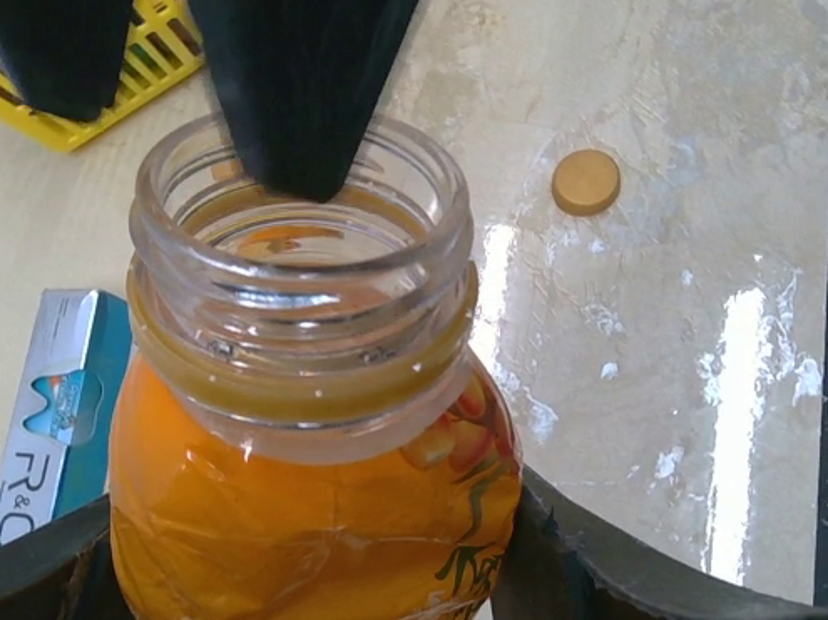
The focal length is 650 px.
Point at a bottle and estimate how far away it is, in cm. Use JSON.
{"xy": [316, 458], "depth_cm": 7.4}
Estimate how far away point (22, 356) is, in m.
0.48
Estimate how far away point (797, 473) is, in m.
0.33
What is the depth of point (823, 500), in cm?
32.6
